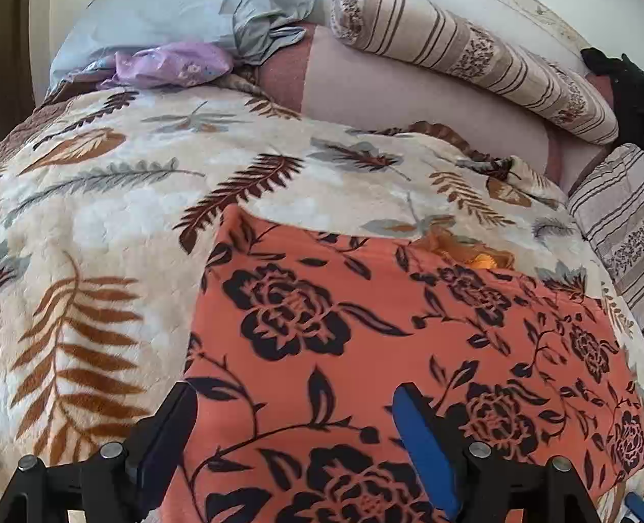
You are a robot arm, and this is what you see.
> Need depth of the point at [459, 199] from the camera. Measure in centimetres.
44.4
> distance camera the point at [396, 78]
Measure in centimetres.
55.4
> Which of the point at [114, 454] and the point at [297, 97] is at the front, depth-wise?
point at [114, 454]
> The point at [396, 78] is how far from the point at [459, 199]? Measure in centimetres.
30.5
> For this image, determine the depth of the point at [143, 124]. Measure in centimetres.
40.3
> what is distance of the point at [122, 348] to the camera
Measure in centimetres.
15.7
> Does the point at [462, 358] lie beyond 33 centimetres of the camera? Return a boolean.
false
